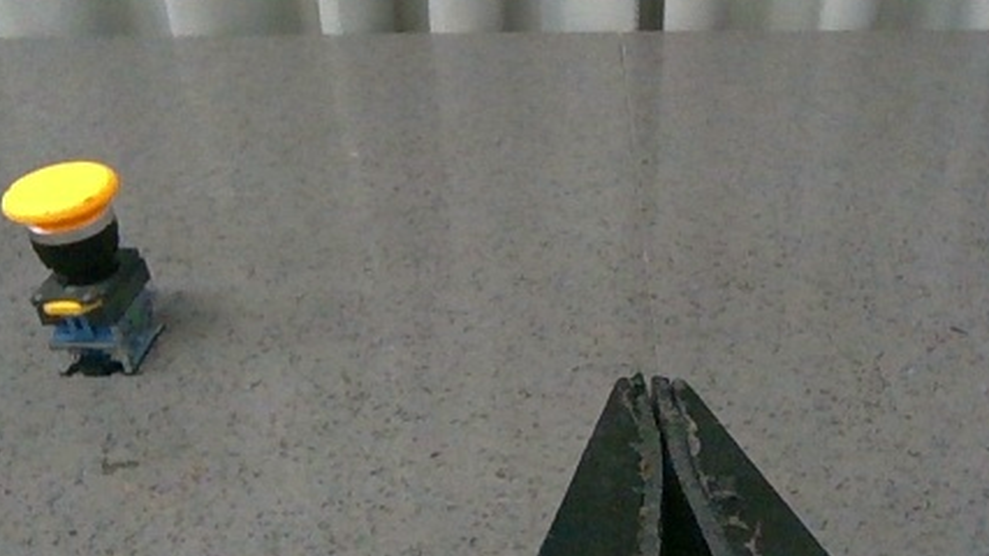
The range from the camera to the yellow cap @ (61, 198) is 13 inches.
